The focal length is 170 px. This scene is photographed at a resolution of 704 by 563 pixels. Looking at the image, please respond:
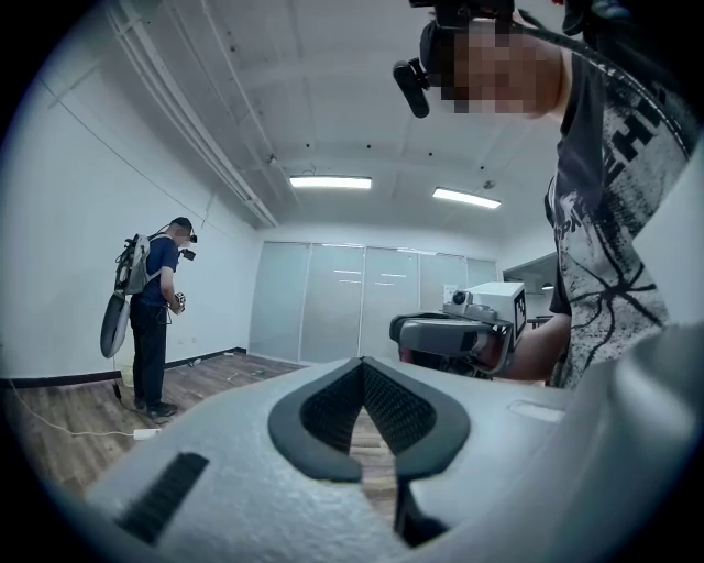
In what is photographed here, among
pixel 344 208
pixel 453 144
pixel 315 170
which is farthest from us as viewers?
pixel 344 208

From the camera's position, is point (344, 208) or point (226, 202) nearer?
point (226, 202)

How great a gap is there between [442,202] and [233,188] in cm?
427.7

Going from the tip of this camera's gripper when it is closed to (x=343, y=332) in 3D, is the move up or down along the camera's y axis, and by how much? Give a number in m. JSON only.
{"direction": "down", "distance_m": 0.970}

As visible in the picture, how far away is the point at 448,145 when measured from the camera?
2.237 metres

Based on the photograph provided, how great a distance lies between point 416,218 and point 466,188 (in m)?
1.294

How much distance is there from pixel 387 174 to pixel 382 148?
0.547 metres

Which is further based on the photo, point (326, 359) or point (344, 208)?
point (344, 208)

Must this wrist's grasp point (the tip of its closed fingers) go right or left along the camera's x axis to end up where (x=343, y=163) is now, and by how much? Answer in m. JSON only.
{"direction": "left", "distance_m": 0.242}

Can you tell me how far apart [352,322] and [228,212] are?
3.159 metres

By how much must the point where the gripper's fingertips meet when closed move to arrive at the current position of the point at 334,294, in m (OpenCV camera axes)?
(-0.440, 0.237, 3.143)

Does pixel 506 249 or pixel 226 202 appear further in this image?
pixel 506 249

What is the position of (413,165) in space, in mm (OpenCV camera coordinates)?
(992, -2019, 2511)

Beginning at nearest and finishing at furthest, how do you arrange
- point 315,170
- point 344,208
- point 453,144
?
point 453,144
point 315,170
point 344,208

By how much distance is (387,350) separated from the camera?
301.2 centimetres

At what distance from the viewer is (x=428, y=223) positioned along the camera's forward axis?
3570 millimetres

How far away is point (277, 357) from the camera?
117.31 inches

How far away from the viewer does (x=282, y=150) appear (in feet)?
8.317

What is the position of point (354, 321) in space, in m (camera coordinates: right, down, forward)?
(-0.039, 0.814, 3.137)

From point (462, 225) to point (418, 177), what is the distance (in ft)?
5.383

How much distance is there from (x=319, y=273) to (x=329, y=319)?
957 millimetres

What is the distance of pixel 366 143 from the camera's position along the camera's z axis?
2.445 meters

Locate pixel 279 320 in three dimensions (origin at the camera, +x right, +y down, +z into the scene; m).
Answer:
(-1.562, 0.836, 3.145)

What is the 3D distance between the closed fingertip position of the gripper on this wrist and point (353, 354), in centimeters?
321.3

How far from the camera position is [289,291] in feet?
10.707

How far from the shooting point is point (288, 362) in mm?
2962

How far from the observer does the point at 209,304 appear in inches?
88.27
